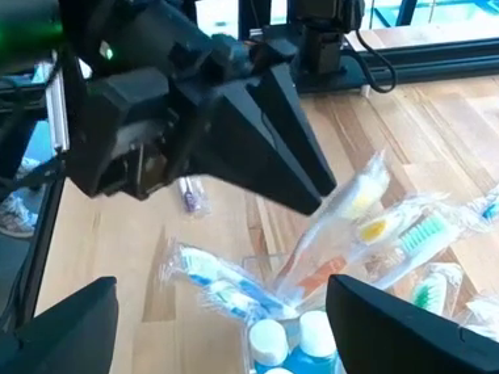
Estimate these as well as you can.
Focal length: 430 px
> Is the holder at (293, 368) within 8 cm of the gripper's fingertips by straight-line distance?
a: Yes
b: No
b: No
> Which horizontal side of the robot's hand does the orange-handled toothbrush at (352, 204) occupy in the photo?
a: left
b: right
b: right
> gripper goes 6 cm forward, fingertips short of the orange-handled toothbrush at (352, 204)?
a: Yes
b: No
a: Yes
